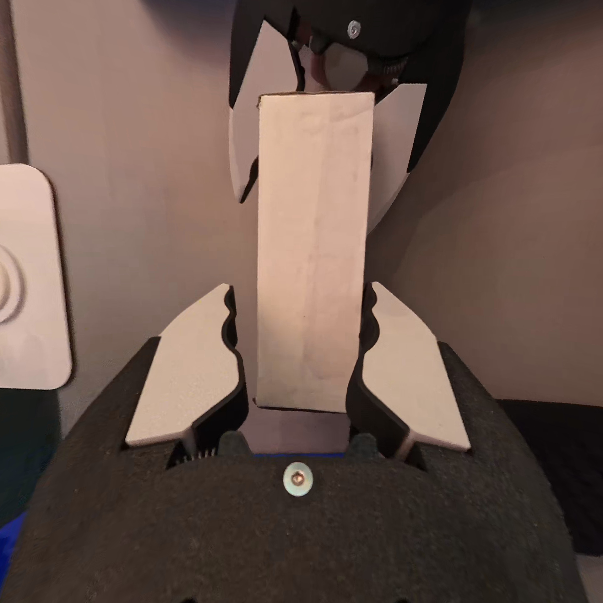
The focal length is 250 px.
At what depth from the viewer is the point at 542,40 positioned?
0.189 meters

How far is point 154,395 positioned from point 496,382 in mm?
264

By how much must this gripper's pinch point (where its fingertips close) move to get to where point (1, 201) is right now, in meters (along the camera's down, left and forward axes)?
(-0.090, 0.295, 0.105)

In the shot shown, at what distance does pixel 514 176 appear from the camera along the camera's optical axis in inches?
7.93

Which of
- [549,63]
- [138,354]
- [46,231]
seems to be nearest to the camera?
[138,354]

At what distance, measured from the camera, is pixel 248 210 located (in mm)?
228

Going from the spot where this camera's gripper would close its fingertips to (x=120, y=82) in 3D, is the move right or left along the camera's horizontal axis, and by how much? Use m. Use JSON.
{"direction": "left", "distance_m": 0.161}

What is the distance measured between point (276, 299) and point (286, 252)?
2.3cm

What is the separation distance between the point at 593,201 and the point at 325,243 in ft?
0.774

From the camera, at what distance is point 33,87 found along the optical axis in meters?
0.237

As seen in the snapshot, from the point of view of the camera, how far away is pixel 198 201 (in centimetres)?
23.2

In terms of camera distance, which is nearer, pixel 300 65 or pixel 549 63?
pixel 300 65

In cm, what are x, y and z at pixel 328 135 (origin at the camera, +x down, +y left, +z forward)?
(-7.5, -1.2, 11.5)

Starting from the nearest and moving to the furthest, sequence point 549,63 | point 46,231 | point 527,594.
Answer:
point 527,594 < point 549,63 < point 46,231

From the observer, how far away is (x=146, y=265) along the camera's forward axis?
245 millimetres

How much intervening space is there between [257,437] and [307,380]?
164mm

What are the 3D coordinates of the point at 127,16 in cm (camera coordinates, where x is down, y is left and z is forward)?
(-24.8, 15.1, 22.0)

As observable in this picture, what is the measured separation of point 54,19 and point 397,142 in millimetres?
333

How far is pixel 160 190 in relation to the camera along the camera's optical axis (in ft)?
0.770

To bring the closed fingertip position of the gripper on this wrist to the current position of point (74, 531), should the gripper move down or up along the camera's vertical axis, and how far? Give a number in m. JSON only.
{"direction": "down", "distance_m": 0.049}

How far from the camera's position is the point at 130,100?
0.749ft

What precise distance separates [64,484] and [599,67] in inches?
14.39

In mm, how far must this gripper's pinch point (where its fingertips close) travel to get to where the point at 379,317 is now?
56

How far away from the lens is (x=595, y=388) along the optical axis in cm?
21.3

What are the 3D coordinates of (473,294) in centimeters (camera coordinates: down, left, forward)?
(-0.6, -14.7, 21.5)

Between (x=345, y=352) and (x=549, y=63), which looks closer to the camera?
(x=345, y=352)

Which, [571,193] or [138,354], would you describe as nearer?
[138,354]
